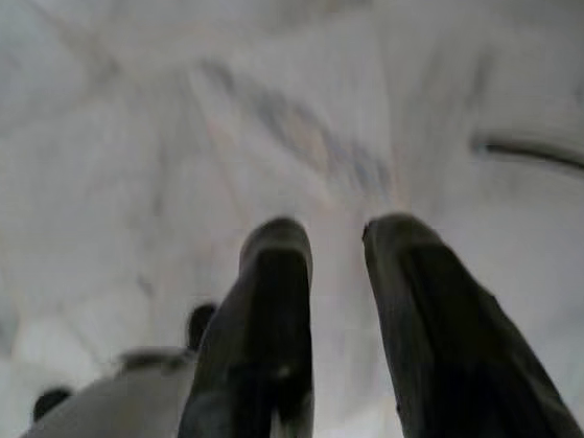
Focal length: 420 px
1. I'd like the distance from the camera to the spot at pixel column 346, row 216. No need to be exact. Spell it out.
six hundred ninety-one millimetres
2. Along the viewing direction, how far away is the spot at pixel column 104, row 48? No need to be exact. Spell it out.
seven hundred thirty-three millimetres
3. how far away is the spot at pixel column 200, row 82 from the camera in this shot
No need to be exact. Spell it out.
seven hundred twenty-two millimetres
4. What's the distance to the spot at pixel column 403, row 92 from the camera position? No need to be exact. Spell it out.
seven hundred fifty-one millimetres
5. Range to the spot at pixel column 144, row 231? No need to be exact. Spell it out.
six hundred seventy-seven millimetres
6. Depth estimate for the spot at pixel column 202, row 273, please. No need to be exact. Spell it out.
six hundred seventy millimetres
